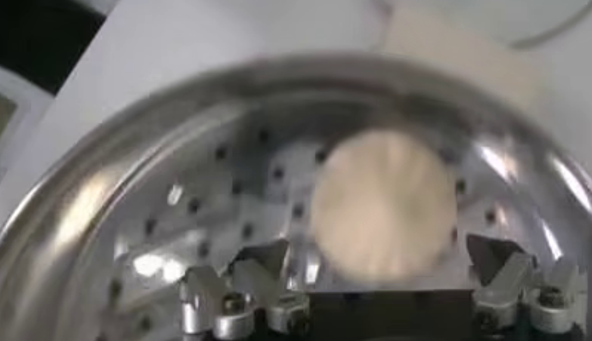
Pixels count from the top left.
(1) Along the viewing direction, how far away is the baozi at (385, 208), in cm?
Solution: About 24.0 cm.
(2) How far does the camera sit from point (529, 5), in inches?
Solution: About 16.1 in.
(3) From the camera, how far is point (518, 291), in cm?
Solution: About 15.7 cm.
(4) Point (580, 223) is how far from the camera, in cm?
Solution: About 20.5 cm.
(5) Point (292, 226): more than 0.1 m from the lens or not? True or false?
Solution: True.
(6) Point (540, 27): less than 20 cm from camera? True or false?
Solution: False.
